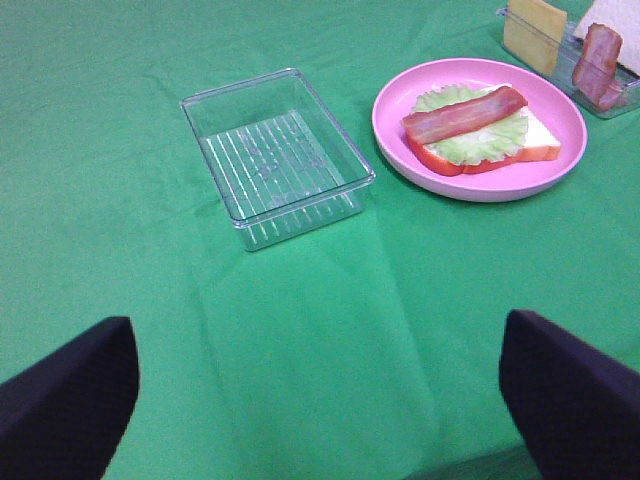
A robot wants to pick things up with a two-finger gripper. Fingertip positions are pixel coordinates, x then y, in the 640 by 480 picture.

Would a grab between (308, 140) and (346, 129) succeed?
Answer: Yes

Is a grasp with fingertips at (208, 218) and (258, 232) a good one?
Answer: No

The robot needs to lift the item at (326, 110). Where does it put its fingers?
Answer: [[188, 182], [231, 167]]

